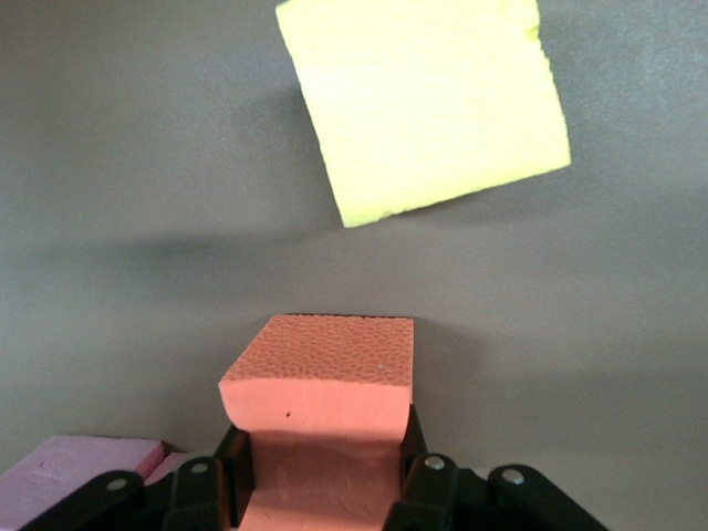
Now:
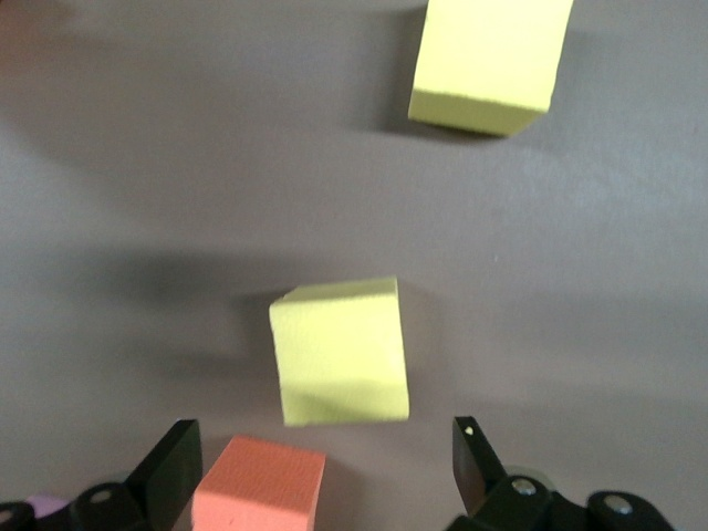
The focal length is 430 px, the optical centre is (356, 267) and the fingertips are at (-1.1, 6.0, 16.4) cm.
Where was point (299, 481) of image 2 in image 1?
[381, 349]
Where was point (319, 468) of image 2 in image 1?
[407, 333]
